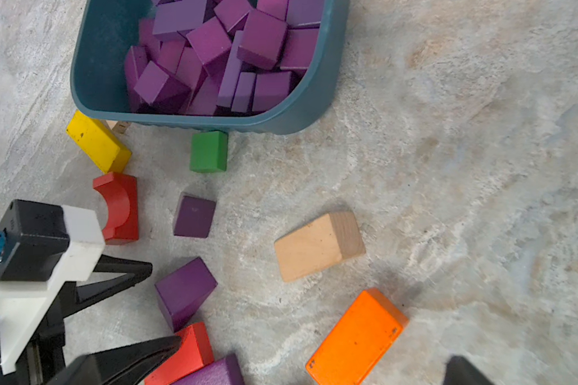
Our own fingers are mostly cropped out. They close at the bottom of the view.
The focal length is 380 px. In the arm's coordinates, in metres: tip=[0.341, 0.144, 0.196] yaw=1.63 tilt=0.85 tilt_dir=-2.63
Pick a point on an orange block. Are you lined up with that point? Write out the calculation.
Orange block: pixel (357, 346)
Spot straight below the gripper: (394, 319)
Gap right in the image ≈ -0.024 m
Gap up in the image ≈ -0.016 m
Image right, in the arm's axes = (cos(yaw), sin(yaw)) = (cos(1.63), sin(1.63)) = (-0.059, 0.998)
Image up, in the arm's axes = (-sin(yaw), cos(yaw)) = (-0.998, -0.059)
Move = gap right · image right + gap up · image up = -0.024 · (-0.059, 0.998) + (-0.016) · (-0.998, -0.059) = (0.017, -0.023) m
New position = tip + move = (0.341, 0.144) + (0.017, -0.023) = (0.358, 0.121) m
Length of the move = √(0.017² + (-0.023)²) = 0.029 m
Lined up (within 0.02 m)? 0.029 ≥ 0.02, so no
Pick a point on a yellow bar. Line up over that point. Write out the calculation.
Yellow bar: pixel (97, 141)
Spot straight below the gripper: (394, 319)
Gap right in the image ≈ -0.291 m
Gap up in the image ≈ 0.148 m
Image right, in the arm's axes = (cos(yaw), sin(yaw)) = (cos(1.63), sin(1.63)) = (-0.059, 0.998)
Image up, in the arm's axes = (-sin(yaw), cos(yaw)) = (-0.998, -0.059)
Move = gap right · image right + gap up · image up = -0.291 · (-0.059, 0.998) + 0.148 · (-0.998, -0.059) = (-0.131, -0.299) m
New position = tip + move = (0.341, 0.144) + (-0.131, -0.299) = (0.210, -0.155) m
Length of the move = √((-0.131)² + (-0.299)²) = 0.326 m
Already lined up (within 0.02 m)? 0.326 ≥ 0.02, so no
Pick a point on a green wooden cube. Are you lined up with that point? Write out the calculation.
Green wooden cube: pixel (210, 152)
Spot straight below the gripper: (394, 319)
Gap right in the image ≈ -0.149 m
Gap up in the image ≈ 0.119 m
Image right, in the arm's axes = (cos(yaw), sin(yaw)) = (cos(1.63), sin(1.63)) = (-0.059, 0.998)
Image up, in the arm's axes = (-sin(yaw), cos(yaw)) = (-0.998, -0.059)
Move = gap right · image right + gap up · image up = -0.149 · (-0.059, 0.998) + 0.119 · (-0.998, -0.059) = (-0.110, -0.156) m
New position = tip + move = (0.341, 0.144) + (-0.110, -0.156) = (0.231, -0.012) m
Length of the move = √((-0.110)² + (-0.156)²) = 0.191 m
Lined up (within 0.02 m)? 0.191 ≥ 0.02, so no
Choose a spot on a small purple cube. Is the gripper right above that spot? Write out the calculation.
Small purple cube: pixel (194, 217)
Spot straight below the gripper: (394, 319)
Gap right in the image ≈ -0.161 m
Gap up in the image ≈ 0.068 m
Image right, in the arm's axes = (cos(yaw), sin(yaw)) = (cos(1.63), sin(1.63)) = (-0.059, 0.998)
Image up, in the arm's axes = (-sin(yaw), cos(yaw)) = (-0.998, -0.059)
Move = gap right · image right + gap up · image up = -0.161 · (-0.059, 0.998) + 0.068 · (-0.998, -0.059) = (-0.058, -0.165) m
New position = tip + move = (0.341, 0.144) + (-0.058, -0.165) = (0.283, -0.021) m
Length of the move = √((-0.058)² + (-0.165)²) = 0.175 m
Lined up (within 0.02 m)? 0.175 ≥ 0.02, so no
